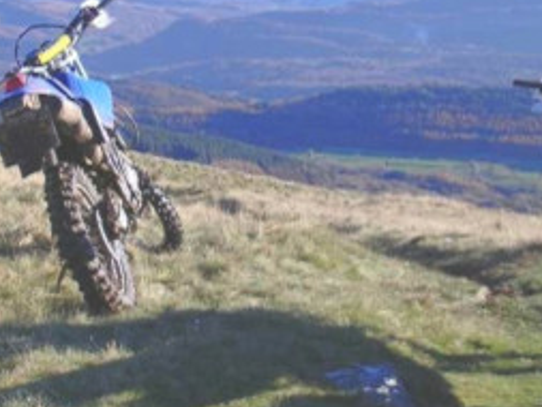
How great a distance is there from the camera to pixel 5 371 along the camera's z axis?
772 centimetres

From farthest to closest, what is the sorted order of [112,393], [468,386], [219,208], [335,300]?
[219,208]
[335,300]
[468,386]
[112,393]

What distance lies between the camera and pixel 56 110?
9.37m

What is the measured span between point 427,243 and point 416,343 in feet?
22.8

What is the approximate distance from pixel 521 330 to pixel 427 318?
1289 millimetres

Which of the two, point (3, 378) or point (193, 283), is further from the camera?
point (193, 283)

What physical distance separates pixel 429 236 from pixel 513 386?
7860 mm

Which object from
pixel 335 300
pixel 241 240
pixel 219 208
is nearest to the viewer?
pixel 335 300

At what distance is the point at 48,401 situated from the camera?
23.5 ft

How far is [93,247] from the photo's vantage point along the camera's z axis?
9.08 m

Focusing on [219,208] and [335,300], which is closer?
[335,300]

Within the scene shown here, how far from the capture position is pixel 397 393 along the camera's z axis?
8.37m

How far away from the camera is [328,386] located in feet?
27.4

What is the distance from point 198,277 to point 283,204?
32.8 ft

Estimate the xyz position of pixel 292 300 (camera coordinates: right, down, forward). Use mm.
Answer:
(226, 1014, 10701)

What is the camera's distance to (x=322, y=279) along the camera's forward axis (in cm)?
1236

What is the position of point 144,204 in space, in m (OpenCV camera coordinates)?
(-1.41, 0.01, 11.35)

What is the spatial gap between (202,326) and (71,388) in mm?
2100

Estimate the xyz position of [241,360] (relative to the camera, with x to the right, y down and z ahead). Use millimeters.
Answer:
(-246, 1292, 8479)

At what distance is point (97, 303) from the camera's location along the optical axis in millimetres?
9301

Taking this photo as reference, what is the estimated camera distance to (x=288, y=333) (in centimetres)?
940

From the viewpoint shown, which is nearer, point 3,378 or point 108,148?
point 3,378

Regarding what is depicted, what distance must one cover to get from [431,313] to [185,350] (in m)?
3.76
